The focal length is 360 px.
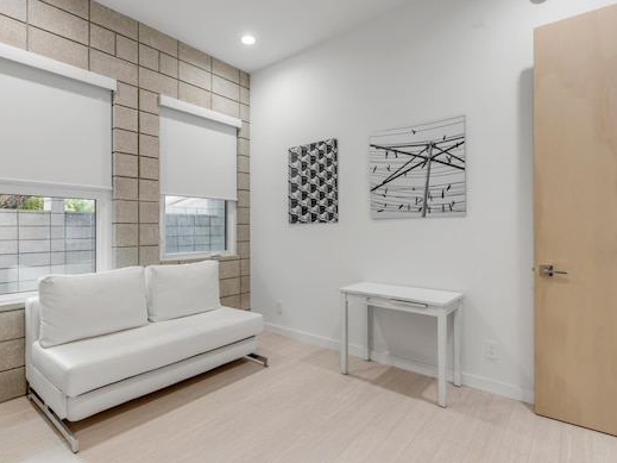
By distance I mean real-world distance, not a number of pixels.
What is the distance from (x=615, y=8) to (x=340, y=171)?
2.03 meters

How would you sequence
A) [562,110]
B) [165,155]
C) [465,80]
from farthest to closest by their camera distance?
[165,155]
[465,80]
[562,110]

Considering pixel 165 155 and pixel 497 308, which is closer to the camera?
pixel 497 308

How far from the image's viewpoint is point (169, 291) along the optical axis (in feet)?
9.61

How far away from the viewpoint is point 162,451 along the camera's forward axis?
1894 mm

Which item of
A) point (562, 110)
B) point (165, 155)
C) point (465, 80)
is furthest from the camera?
point (165, 155)

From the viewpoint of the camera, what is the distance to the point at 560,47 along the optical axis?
2.27 metres

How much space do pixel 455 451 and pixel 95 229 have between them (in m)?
2.96

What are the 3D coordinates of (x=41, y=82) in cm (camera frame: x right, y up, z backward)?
(-195, 108, -248)

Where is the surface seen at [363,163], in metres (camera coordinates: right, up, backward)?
(0.48, 0.61, -3.29)

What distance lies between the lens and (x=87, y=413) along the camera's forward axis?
6.57 feet

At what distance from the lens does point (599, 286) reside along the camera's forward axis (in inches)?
86.2

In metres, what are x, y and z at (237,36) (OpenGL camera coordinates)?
(-0.68, 1.84, -3.35)

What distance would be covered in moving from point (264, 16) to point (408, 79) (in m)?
1.33

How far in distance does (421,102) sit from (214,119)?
2.03m

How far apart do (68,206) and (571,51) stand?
360 cm

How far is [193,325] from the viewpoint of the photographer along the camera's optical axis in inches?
107

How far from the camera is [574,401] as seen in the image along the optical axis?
7.40ft

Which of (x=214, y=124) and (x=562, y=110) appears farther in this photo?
(x=214, y=124)

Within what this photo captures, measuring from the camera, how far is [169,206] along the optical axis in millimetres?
3440

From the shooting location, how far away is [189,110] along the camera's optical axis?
345 centimetres

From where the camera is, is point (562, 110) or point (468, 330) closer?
point (562, 110)

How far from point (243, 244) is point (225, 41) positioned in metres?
2.10
